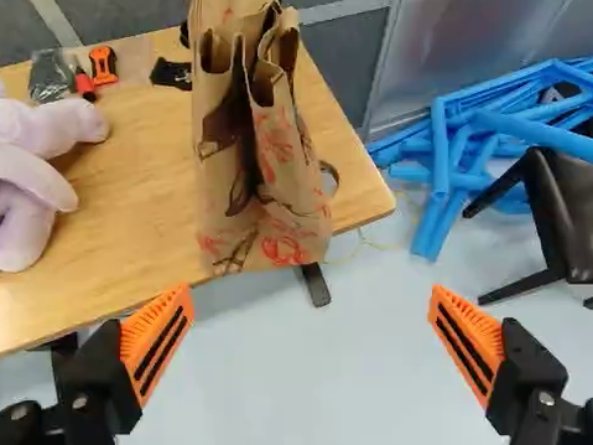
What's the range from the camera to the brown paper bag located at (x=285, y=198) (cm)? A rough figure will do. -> 27cm
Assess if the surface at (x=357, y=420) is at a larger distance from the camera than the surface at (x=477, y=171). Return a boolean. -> False
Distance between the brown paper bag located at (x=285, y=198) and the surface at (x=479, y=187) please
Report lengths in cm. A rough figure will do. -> 111cm
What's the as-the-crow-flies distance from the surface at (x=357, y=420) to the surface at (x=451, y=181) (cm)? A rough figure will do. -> 92cm
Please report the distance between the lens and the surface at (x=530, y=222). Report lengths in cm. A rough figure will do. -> 123cm
